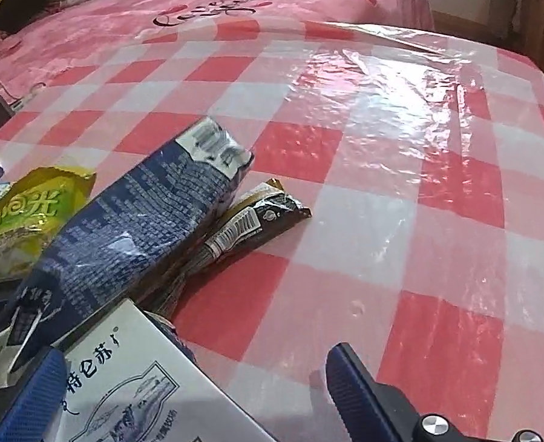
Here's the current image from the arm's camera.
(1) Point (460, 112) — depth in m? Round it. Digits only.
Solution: 0.26
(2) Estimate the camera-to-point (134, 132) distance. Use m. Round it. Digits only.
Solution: 0.29
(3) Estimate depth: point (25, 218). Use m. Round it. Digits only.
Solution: 0.15
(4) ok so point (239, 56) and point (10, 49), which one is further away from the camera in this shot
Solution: point (10, 49)
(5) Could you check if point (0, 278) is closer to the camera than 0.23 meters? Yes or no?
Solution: yes
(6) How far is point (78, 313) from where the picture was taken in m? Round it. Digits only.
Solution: 0.11
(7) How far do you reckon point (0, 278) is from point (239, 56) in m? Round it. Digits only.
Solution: 0.32
